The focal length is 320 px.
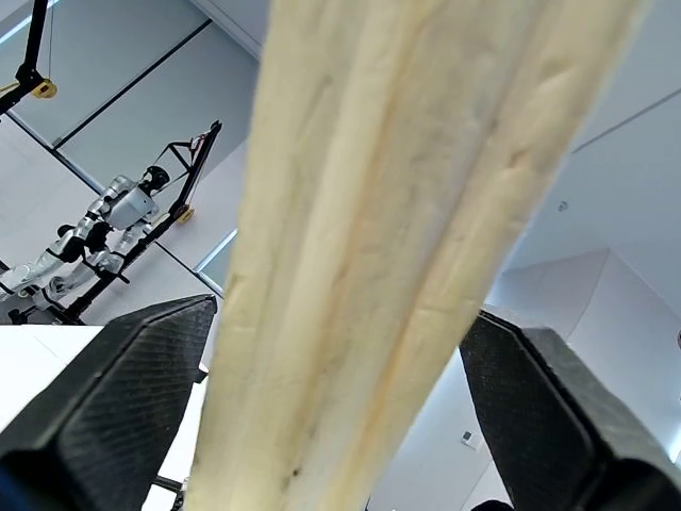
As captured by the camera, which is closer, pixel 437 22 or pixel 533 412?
pixel 437 22

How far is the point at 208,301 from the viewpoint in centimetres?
9.4

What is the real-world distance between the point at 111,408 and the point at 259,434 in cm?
2.8

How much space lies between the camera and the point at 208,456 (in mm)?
72

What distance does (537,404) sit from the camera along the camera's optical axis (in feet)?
0.199

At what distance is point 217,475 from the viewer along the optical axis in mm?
74

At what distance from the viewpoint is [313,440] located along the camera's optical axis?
71 mm

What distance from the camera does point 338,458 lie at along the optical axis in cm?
7.4

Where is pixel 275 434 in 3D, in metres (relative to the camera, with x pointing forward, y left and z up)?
(0.069, 0.014, -0.033)

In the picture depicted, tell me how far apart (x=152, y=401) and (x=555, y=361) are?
8.3 cm

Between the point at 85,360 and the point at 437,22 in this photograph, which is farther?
the point at 85,360

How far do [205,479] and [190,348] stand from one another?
31mm

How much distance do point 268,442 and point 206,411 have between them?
0.58 inches

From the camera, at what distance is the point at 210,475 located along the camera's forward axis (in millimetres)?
74

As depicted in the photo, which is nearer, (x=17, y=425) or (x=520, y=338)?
(x=17, y=425)

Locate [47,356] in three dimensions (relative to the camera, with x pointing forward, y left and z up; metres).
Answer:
(0.675, 0.614, -0.162)

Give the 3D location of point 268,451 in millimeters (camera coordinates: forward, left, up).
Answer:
(71, 16, -38)

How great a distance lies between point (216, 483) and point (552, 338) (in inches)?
3.19

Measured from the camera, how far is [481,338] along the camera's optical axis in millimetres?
80

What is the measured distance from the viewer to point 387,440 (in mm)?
73

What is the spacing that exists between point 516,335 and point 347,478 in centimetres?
5.2
